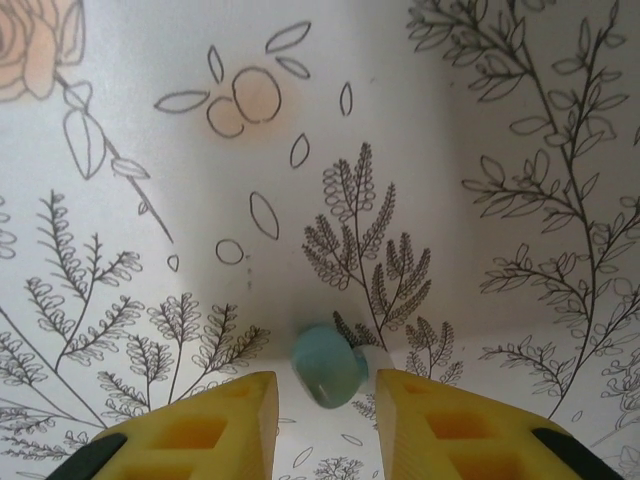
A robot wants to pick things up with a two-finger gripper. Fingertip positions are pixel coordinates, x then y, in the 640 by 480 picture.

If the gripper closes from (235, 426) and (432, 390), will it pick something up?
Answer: No

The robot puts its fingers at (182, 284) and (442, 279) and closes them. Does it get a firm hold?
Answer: No

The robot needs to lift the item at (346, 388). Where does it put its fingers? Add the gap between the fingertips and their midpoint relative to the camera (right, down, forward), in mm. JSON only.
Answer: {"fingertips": [[255, 390], [407, 318]], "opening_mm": 45, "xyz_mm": [1, 29, 98]}

